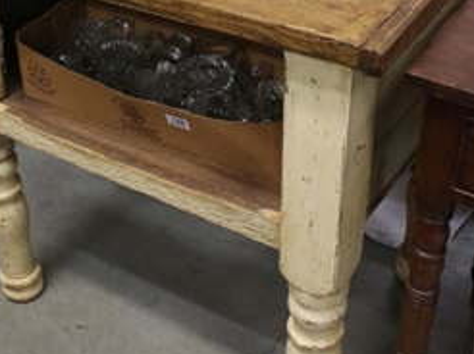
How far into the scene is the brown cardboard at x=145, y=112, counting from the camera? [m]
Close to 1.90 m.
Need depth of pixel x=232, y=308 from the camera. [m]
I'd say 2.26 m.
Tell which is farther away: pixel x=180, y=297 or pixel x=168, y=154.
Pixel x=180, y=297 sits farther back.
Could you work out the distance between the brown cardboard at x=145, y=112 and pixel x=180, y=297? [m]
About 0.52 m apart.
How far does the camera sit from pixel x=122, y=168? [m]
The depth is 1.91 m.
